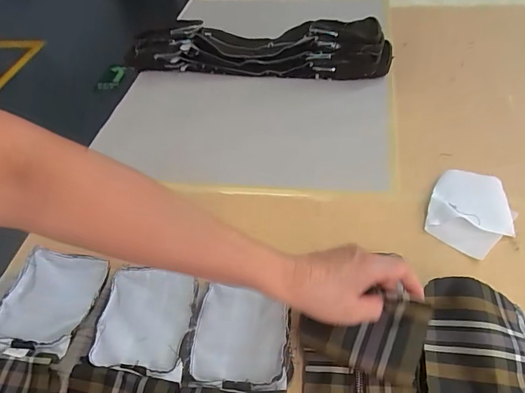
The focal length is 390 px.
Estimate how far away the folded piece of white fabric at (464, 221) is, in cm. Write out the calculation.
Opposite edges: (423, 226), (514, 226)
Actual size ≈ 12.9 cm
Apparent size = 514 - 423 = 91 px
Distance = focal length · actual size / apparent size = 390 · 12.9 / 91 = 55.3 cm
